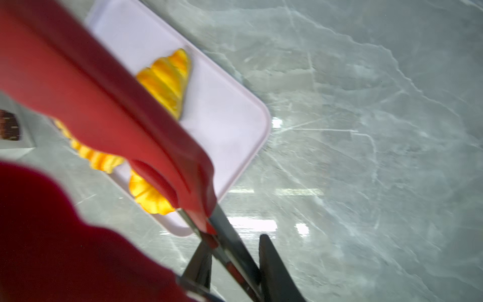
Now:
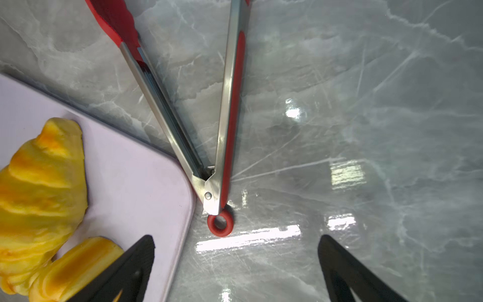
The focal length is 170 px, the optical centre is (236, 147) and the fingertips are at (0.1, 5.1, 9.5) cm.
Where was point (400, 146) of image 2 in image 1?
[385, 132]
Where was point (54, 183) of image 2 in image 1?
[176, 92]
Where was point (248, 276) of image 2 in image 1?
[285, 190]
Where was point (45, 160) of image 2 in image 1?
[177, 75]
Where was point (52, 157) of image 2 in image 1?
[179, 75]
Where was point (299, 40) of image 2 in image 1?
[354, 64]
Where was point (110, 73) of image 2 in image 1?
[228, 35]
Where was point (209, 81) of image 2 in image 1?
[297, 66]
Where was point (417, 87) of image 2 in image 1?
[399, 106]
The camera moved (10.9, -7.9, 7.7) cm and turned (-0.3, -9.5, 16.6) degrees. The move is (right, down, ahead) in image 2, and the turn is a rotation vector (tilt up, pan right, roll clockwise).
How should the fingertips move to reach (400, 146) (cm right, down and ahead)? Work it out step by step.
Same point in image 1: (385, 132)
Lens distortion: small
With the camera's turn undone = (385, 132) rotated by (0.3, 9.5, -16.6) degrees = (430, 74)
Disparity in y = 74 − 146 = -72 px
Pixels from centre = 74 − 147 = -73 px
Depth = (focal length × move down − pixels from centre × move ahead) / disparity = (170 × (-7.9) − (-73) × 7.7) / (-72) = (-1343 − (-562.1)) / (-72) = -780.9 / (-72) = 10.8 cm
Right of the camera = (x − centre x) × depth / focal length = (400 − 236) × 10.8 / 170 = 10.4 cm
Down from the camera = (y − centre y) × depth / focal length = (146 − 147) × 10.8 / 170 = -0.1 cm
From the fingertips = (right, down, depth) − fingertips = (10.4, -0.1, 10.8) − (0.1, 5.1, 9.5) = (10.3, -5.2, 1.3) cm
Between the fingers? no
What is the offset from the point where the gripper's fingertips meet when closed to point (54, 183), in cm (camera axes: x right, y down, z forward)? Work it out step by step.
Same point in image 1: (176, 92)
Lens distortion: small
With the camera's turn undone = (176, 92) rotated by (0.3, 9.5, -16.6) degrees = (193, 108)
Disparity in x = 193 − 54 = 139 px
Pixels from centre = 193 − 236 = -43 px
Depth = (focal length × move right − pixels from centre × move ahead) / disparity = (170 × 10.9 − (-43) × 7.7) / 139 = (1853 − (-331.1)) / 139 = 2184.1 / 139 = 15.7 cm
Right of the camera ≈ -16.9 cm
Down from the camera ≈ 3.2 cm
From the fingertips = (right, down, depth) − fingertips = (-16.9, 3.2, 15.7) − (0.1, 5.1, 9.5) = (-17.0, -1.9, 6.2) cm
Between the fingers? no
